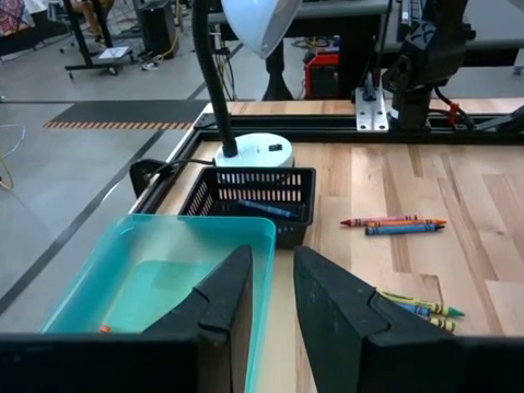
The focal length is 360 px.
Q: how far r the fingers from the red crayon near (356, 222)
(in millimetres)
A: 357 millimetres.
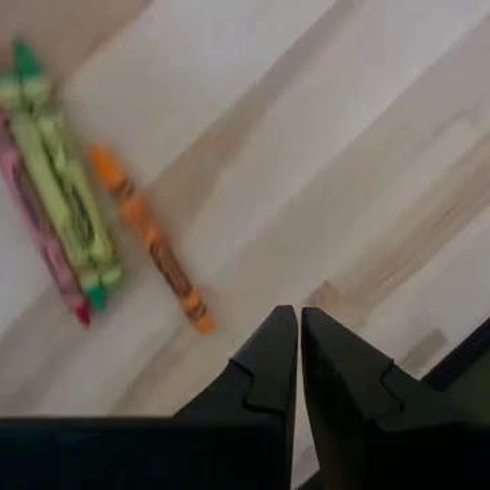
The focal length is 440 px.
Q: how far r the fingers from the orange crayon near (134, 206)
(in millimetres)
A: 90 millimetres.
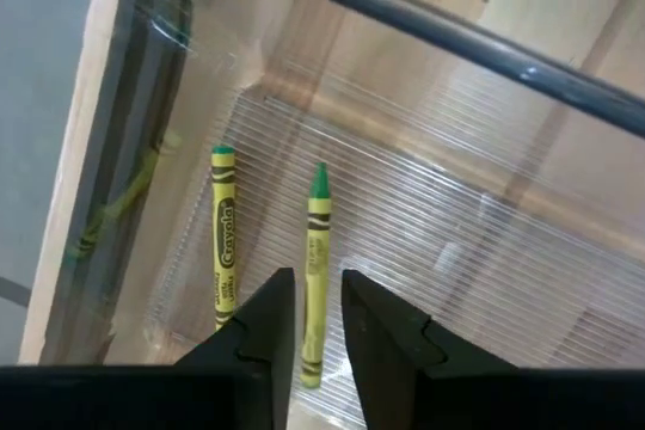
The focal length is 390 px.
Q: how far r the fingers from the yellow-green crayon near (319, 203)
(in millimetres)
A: 45 millimetres.
